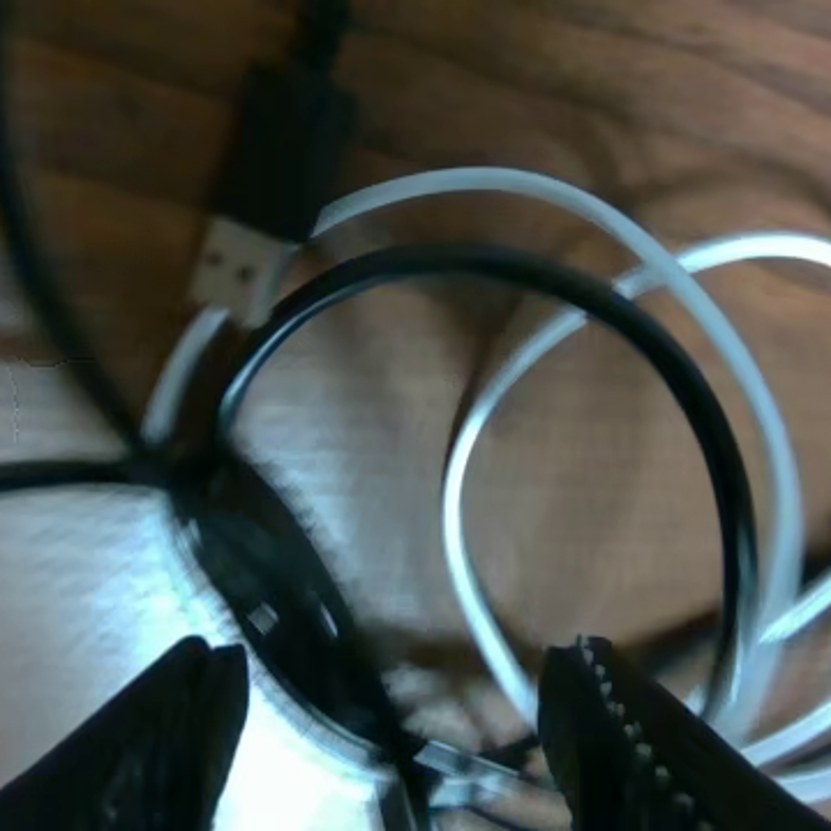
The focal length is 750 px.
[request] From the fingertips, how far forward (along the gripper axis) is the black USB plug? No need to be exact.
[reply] 38 mm
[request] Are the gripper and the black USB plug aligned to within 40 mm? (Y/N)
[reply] N
